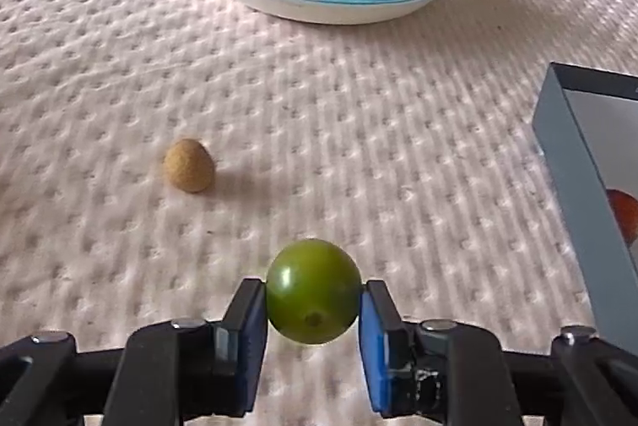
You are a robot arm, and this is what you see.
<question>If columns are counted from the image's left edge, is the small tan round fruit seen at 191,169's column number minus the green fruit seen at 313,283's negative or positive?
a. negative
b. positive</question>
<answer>a</answer>
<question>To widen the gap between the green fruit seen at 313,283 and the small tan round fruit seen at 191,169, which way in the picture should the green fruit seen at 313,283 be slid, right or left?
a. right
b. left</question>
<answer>a</answer>
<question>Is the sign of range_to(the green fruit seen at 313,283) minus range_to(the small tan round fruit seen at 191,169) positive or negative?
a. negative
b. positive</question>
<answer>a</answer>
